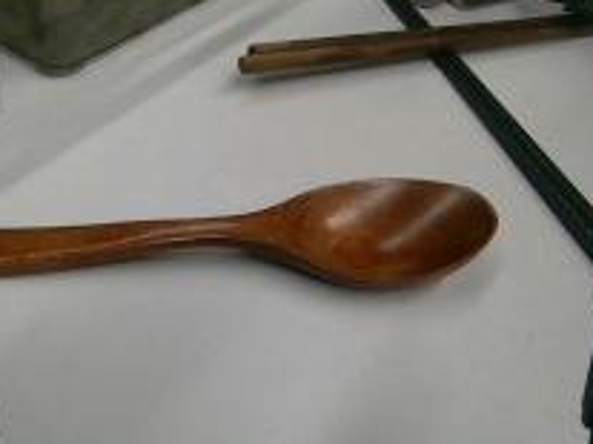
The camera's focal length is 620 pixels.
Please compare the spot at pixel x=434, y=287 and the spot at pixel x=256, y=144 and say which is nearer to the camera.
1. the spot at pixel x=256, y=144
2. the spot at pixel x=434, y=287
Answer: 2.
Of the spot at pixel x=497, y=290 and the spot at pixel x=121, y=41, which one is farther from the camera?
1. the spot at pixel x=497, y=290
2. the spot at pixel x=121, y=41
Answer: 2.
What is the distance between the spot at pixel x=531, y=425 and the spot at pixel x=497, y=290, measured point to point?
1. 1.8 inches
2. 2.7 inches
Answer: 1.
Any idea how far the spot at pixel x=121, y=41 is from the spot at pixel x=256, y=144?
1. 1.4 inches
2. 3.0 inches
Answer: 2.
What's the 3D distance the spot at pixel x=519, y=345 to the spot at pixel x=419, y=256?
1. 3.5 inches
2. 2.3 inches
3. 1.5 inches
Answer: 3.
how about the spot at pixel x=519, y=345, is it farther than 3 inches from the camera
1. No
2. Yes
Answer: 2.
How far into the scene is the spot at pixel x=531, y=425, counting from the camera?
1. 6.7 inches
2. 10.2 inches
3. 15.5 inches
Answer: 1.
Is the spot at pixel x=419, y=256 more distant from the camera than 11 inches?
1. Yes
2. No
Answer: 2.
